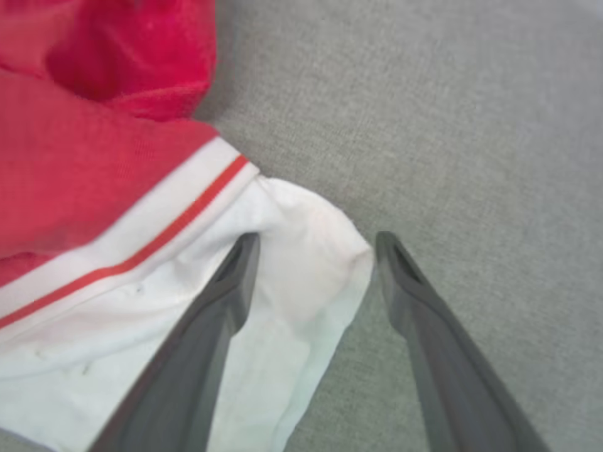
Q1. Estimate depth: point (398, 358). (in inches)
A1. 4.8in

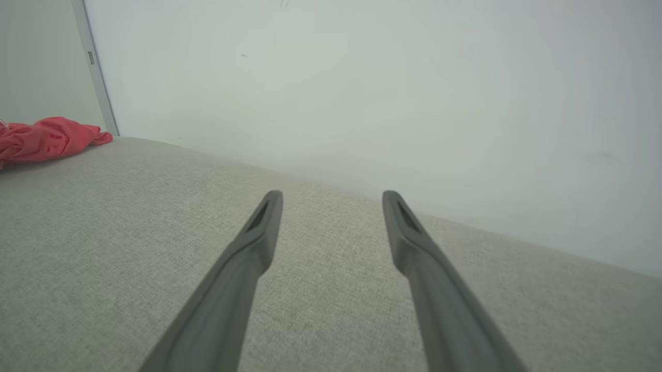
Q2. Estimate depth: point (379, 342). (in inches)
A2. 5.7in

